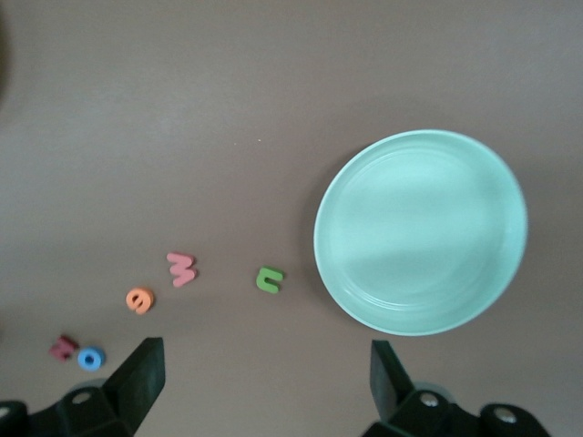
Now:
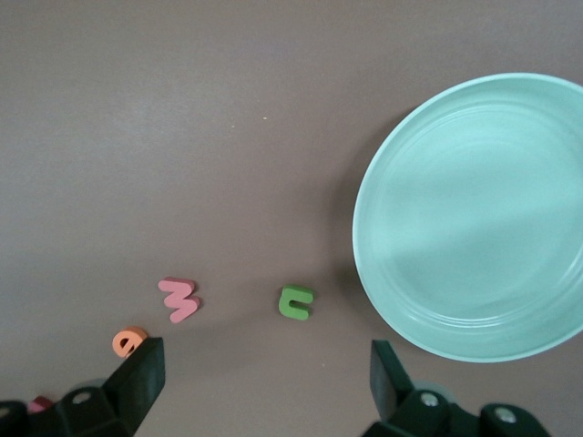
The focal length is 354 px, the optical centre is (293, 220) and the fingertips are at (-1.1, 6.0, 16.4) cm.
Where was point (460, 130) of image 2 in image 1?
[400, 165]
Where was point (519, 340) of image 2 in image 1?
[433, 321]
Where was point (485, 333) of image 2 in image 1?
[409, 315]
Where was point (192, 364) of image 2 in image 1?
[186, 320]
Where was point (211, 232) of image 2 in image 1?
[211, 220]
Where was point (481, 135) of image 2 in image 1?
[415, 169]
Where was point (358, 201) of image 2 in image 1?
[320, 210]
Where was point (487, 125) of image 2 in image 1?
[420, 163]
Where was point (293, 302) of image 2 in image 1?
[267, 279]
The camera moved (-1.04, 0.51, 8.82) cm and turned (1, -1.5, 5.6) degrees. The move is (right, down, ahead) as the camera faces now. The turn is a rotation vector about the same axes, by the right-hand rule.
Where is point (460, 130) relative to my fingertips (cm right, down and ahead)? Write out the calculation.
Same point in image 1: (400, 165)
Lens distortion: small
With the camera's turn undone = (400, 165) rotated by (-1, 1.5, -5.6) degrees = (404, 160)
Parallax in x = 404 - 460 = -56 px
Pixels from centre = 404 - 293 = 111 px
Depth = (focal length × move right - pixels from centre × move ahead) / parallax = (354 × (-1.04) - 111 × 8.82) / (-56) = (-368.16 - 979.02) / (-56) = -1347.18 / (-56) = 24.1 cm
Right of the camera = (x - centre x) × depth / focal length = (460 - 293) × 24.1 / 354 = 11.4 cm
Down from the camera = (y - centre y) × depth / focal length = (130 - 220) × 24.1 / 354 = -6.1 cm
Offset = (right, down, depth) - fingertips = (11.4, -6.1, 24.1) - (-1.1, 6.0, 16.4) = (12.5, -12.1, 7.7) cm
Would the fingertips close on that exact spot? no
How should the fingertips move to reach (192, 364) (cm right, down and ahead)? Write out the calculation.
Same point in image 1: (186, 320)
Lens distortion: small
With the camera's turn undone = (186, 320) rotated by (-1, 1.5, -5.6) degrees = (206, 335)
Parallax in y = 335 - 364 = -29 px
Pixels from centre = 335 - 220 = 115 px
Depth = (focal length × move down - pixels from centre × move ahead) / parallax = (354 × 0.51 - 115 × 8.82) / (-29) = (180.54 - 1014.3) / (-29) = -833.76 / (-29) = 28.8 cm
Right of the camera ≈ -8.4 cm
Down from the camera ≈ 11.9 cm
Offset = (right, down, depth) - fingertips = (-8.4, 11.9, 28.8) - (-1.1, 6.0, 16.4) = (-7.3, 5.9, 12.4) cm
Would the fingertips close on that exact spot? no
